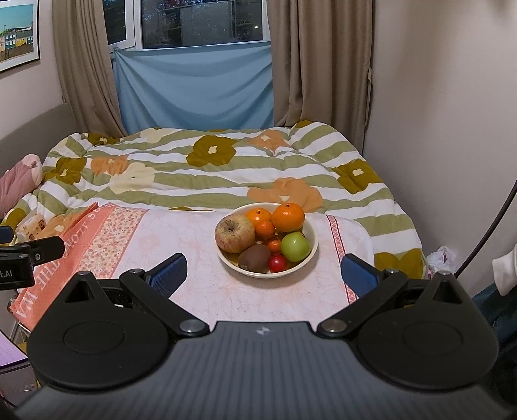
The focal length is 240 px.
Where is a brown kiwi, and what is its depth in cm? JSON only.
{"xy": [253, 257], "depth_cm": 40.4}
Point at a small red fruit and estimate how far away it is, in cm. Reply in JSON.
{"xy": [277, 263], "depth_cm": 40.9}
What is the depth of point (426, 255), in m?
0.897
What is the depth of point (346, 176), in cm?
103.1
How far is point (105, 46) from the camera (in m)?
1.118
